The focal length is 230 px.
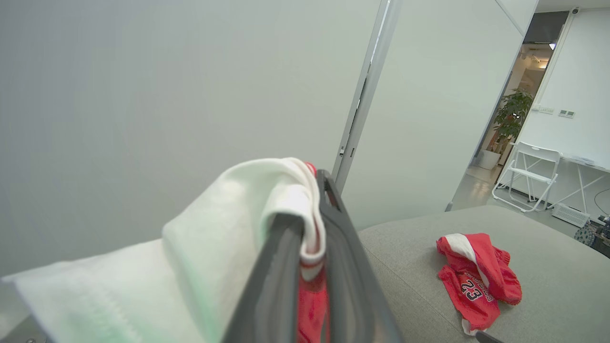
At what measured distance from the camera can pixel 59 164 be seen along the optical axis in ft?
1.312

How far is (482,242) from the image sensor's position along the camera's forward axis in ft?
1.477

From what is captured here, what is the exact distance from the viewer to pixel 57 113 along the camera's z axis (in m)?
0.371

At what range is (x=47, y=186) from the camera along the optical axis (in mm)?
402

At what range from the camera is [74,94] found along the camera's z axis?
37.4 cm

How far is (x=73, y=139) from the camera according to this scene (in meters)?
0.397
